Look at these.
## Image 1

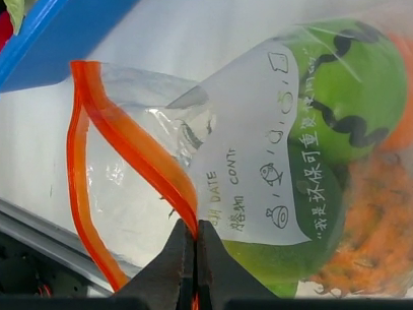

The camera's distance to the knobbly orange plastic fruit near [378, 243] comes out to 226mm.
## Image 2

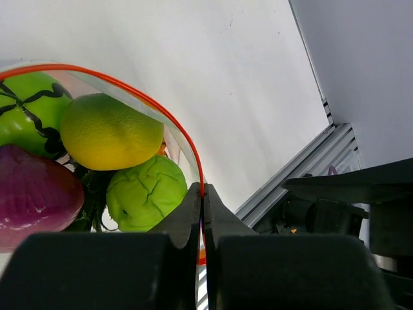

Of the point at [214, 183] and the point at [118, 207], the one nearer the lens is the point at [118, 207].
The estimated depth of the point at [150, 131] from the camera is 186mm.
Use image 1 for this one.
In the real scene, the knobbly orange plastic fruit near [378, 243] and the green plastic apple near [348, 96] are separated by 87mm, point to point.
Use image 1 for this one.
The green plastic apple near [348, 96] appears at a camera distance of 205mm.
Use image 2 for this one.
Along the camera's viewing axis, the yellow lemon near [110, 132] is 171mm out.
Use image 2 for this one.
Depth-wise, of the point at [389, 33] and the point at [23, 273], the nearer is the point at [23, 273].
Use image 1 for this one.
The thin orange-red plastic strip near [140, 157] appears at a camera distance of 141mm.
